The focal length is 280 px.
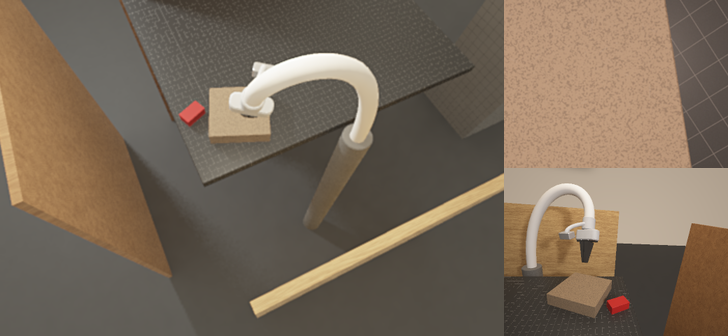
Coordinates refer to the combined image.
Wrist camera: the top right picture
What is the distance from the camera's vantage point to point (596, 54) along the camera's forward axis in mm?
172

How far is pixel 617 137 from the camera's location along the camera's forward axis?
0.574ft

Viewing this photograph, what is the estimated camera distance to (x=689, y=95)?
21.3cm

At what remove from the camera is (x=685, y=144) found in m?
0.172

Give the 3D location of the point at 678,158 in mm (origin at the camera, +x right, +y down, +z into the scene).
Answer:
(39, 47, 173)

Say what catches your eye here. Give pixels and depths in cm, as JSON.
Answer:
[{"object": "box", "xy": [538, 67], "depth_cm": 17.6}]

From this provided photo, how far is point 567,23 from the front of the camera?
0.173 meters

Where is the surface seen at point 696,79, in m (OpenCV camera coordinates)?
(0.060, -0.003, 0.212)

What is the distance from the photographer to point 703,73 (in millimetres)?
211

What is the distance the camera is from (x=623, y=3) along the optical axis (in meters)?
0.169

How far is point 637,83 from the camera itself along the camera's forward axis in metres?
0.172
